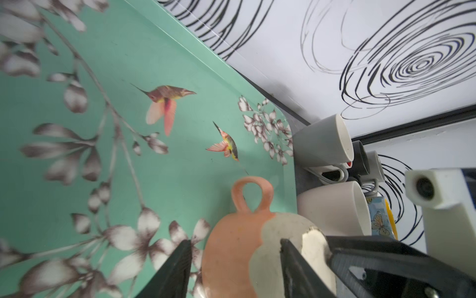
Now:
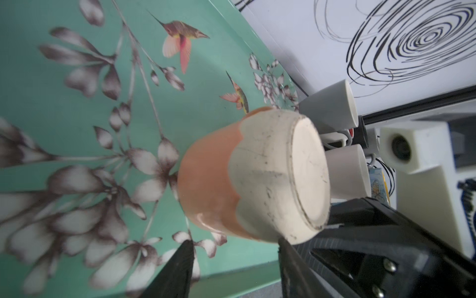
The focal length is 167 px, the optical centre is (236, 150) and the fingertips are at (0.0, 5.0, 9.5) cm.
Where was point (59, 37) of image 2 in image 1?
[41, 133]
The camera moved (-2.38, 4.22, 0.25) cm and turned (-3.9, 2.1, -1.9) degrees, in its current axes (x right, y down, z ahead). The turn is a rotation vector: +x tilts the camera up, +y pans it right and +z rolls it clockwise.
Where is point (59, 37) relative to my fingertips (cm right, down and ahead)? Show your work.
Match in image 1: (41, 133)
Lens distortion: small
Corrected for the turn = (41, 133) rotated by (3.9, -2.1, 1.9) degrees = (24, 113)
Parallax in y = 113 - 37 = 76 px
Pixels from centre = 113 - 150 = -37 px
Depth = (focal length × move down - pixels from centre × move ahead) / parallax = (167 × 4.22 - (-37) × 0.25) / 76 = (704.74 - (-9.25)) / 76 = 713.99 / 76 = 9.4 cm
Right of the camera ≈ -10.0 cm
Down from the camera ≈ -6.0 cm
From the fingertips = (right, down, depth) - fingertips = (-10.0, -6.0, 9.4) - (0.0, 5.0, 9.5) = (-10.0, -11.0, -0.1) cm
Between the fingers? no
